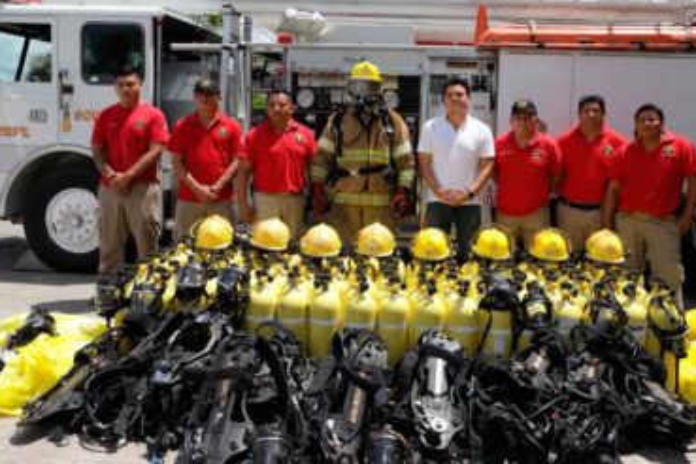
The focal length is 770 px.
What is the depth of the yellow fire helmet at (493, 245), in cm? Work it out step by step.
Opposite edges: (471, 246), (511, 246)
Physical size ≈ 25.5 cm
Size in the image = 511 - 471 = 40 px
Distance from the camera = focal length · physical size / size in the image = 770 · 25.5 / 40 = 490.9 cm
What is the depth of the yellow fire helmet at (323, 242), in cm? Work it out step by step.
Opposite edges: (299, 242), (341, 242)
Physical size ≈ 26.7 cm
Size in the image = 341 - 299 = 42 px
Distance from the camera = focal length · physical size / size in the image = 770 · 26.7 / 42 = 489.5 cm
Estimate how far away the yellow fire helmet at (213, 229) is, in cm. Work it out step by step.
Opposite edges: (192, 232), (234, 232)
Physical size ≈ 27.5 cm
Size in the image = 234 - 192 = 42 px
Distance from the camera = focal length · physical size / size in the image = 770 · 27.5 / 42 = 504.2 cm
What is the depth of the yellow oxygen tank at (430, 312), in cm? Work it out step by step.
Opposite edges: (431, 279), (410, 345)
Physical size ≈ 39.6 cm
Size in the image = √((431 - 410)² + (345 - 279)²) = 69 px
Distance from the camera = focal length · physical size / size in the image = 770 · 39.6 / 69 = 441.9 cm
